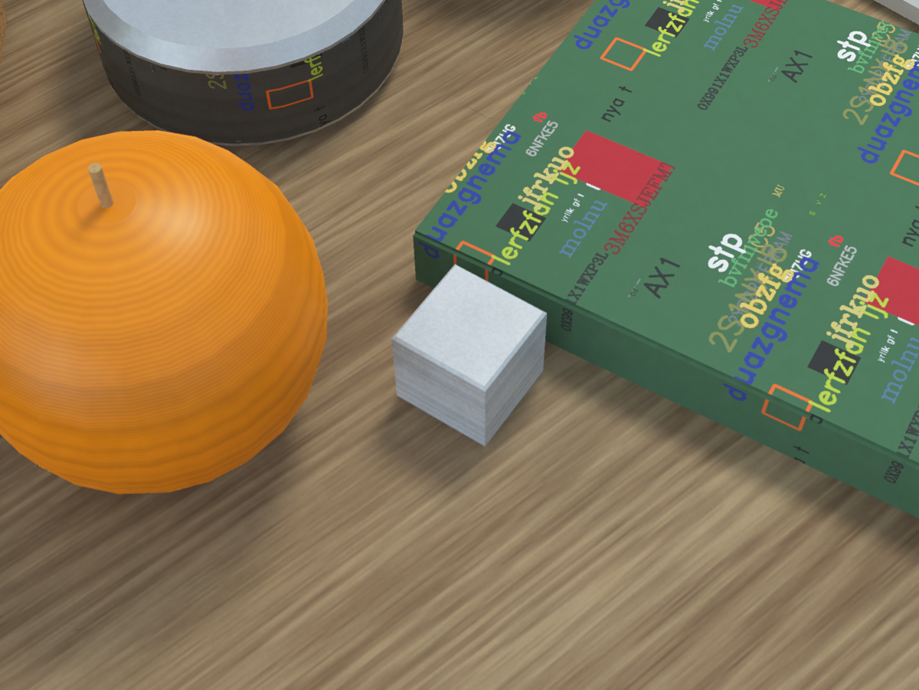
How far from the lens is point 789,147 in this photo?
339 mm

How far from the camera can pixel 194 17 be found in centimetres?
34.4

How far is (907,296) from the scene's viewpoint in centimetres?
31.2

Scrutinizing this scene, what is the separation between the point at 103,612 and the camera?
0.291 meters

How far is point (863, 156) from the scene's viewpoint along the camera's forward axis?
1.104ft

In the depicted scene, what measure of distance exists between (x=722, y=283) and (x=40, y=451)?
0.509 ft

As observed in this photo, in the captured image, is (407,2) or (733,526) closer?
(733,526)

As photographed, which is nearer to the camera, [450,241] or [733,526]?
[733,526]

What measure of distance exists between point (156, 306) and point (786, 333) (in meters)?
0.141

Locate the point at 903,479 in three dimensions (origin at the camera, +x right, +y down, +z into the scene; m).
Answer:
(0.096, 0.029, 0.293)

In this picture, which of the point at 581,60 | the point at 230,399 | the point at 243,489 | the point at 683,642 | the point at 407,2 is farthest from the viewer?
the point at 407,2

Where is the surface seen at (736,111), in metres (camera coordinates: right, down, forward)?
(0.070, -0.059, 0.346)

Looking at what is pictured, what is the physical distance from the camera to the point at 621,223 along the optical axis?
0.326 metres

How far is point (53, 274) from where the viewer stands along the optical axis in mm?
255

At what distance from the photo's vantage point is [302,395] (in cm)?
28.8

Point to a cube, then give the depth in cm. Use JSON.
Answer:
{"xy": [469, 353], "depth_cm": 29.7}

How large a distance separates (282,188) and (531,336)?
0.092 m

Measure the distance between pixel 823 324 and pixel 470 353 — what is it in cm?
8.1
